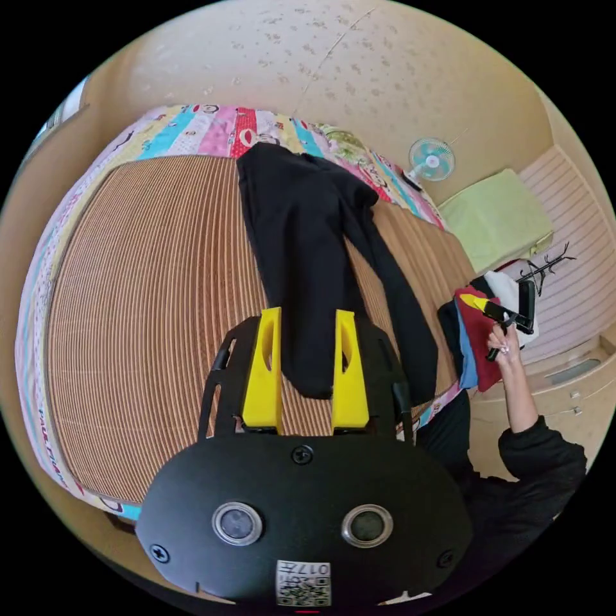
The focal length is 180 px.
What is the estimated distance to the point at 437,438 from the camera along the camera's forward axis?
51.6cm

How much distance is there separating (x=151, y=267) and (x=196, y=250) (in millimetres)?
97

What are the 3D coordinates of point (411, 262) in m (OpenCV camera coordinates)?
(0.424, -0.223, 0.674)

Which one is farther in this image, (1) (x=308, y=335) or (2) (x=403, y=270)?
(2) (x=403, y=270)

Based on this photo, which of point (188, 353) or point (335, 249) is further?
point (335, 249)

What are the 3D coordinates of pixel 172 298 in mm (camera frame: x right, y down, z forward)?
(-241, -31, 262)

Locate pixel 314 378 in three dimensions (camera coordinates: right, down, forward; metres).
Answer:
(0.007, 0.116, 0.322)

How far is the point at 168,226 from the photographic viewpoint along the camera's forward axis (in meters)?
0.29

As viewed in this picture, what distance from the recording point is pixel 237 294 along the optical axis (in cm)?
31.5

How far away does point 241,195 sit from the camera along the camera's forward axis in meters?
0.39

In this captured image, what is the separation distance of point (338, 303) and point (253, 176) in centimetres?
43.9

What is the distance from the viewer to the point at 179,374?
229 mm

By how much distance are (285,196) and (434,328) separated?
668 mm

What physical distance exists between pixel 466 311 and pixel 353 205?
1.787 ft

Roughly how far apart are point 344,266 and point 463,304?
481 mm

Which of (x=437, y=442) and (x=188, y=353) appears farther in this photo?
(x=437, y=442)

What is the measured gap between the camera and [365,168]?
914 mm

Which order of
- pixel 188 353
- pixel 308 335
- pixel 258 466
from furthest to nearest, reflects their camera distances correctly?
pixel 308 335, pixel 188 353, pixel 258 466

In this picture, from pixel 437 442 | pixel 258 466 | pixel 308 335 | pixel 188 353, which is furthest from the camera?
pixel 437 442

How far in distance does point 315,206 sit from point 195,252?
12.99 inches

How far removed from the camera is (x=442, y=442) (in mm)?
496

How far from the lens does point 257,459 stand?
4.4 centimetres

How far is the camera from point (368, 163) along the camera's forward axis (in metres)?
0.96
